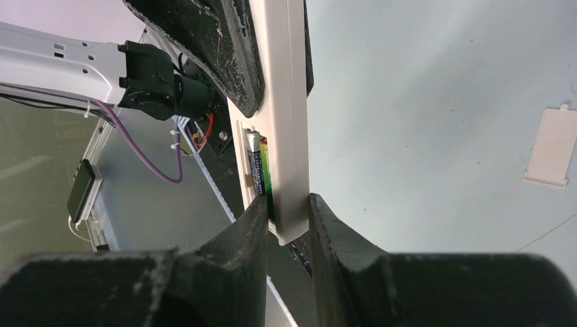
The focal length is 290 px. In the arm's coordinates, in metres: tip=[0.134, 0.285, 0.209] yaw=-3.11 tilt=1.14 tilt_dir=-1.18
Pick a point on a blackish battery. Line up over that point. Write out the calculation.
Blackish battery: at (253, 135)
Going straight down, the gripper lands at: (404, 201)
Gap right in the image ~ -0.001 m
Gap up in the image ~ 0.028 m
Image right, in the arm's axes = (cos(yaw), sin(yaw)) = (cos(-3.11), sin(-3.11)) = (-1.000, -0.032)
Image up, in the arm's axes = (-sin(yaw), cos(yaw)) = (0.032, -1.000)
Move = gap right * image right + gap up * image up = -0.001 * (-1.000, -0.032) + 0.028 * (0.032, -1.000) = (0.002, -0.028) m
Target = tip + move = (0.134, 0.285) + (0.002, -0.028) = (0.136, 0.257) m
Distance to move = sqrt(0.002**2 + (-0.028)**2) = 0.028 m
Lined up before the move (within 0.02 m)? 0.028 >= 0.02, so no
